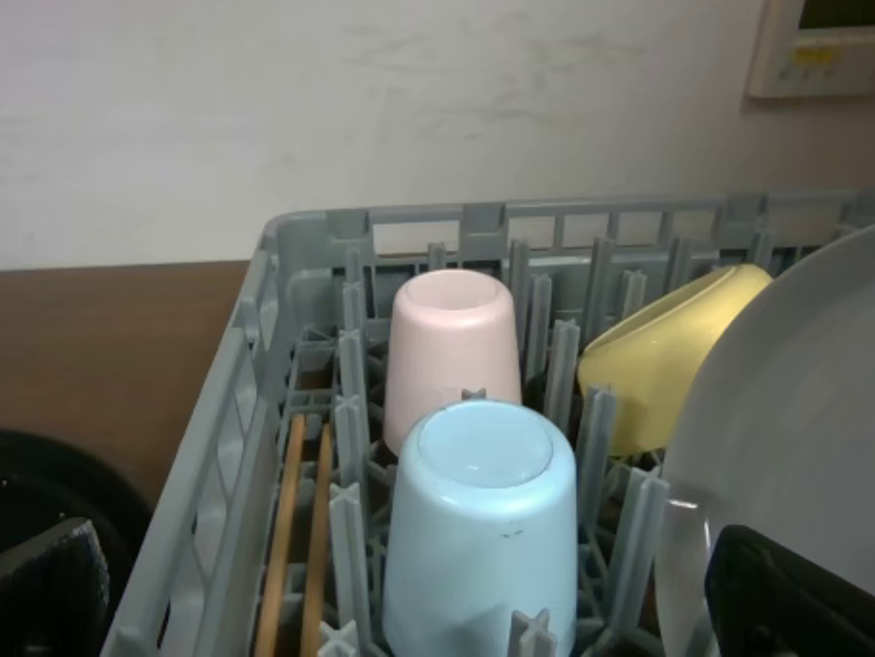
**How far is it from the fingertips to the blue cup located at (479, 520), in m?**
0.102 meters

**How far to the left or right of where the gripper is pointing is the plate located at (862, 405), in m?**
0.150 meters right

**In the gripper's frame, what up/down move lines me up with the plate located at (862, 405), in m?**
0.035 meters down

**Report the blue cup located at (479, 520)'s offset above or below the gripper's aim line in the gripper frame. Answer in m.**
0.062 meters down

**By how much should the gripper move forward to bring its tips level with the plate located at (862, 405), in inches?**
3.9 inches

